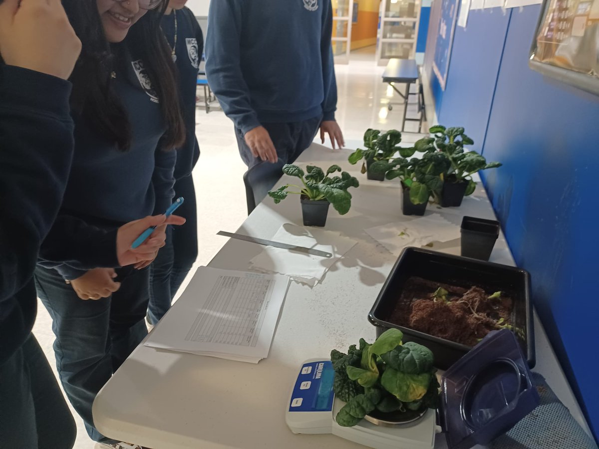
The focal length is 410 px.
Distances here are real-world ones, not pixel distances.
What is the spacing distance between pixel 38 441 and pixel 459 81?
8.63 ft

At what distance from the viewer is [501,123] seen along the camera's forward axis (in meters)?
1.41

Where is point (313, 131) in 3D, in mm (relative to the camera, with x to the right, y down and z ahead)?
(70, -456, 1987)

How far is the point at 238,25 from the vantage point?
1.64 metres

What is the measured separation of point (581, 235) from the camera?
28.7 inches

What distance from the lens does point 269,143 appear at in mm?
1671

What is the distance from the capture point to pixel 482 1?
6.67 ft

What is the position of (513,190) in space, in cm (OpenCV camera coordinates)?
(61, -10, 116)

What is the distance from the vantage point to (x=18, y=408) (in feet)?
2.47

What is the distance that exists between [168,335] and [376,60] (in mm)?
10193

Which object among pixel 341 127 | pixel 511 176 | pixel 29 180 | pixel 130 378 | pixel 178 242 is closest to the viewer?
pixel 29 180

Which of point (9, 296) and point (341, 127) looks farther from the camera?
point (341, 127)

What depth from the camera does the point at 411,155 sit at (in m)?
1.40

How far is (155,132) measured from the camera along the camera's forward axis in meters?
0.99

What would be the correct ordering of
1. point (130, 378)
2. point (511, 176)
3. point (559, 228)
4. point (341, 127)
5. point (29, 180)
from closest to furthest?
point (29, 180)
point (130, 378)
point (559, 228)
point (511, 176)
point (341, 127)

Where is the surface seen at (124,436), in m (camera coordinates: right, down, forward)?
(-0.26, 0.32, 0.61)

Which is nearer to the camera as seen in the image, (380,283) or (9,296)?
(9,296)

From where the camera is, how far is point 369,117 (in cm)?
524

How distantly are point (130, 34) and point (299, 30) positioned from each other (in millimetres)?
963

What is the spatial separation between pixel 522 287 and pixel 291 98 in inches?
50.2

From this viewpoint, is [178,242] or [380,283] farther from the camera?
[178,242]

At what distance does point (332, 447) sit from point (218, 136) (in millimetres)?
4307

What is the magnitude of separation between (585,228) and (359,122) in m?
4.47
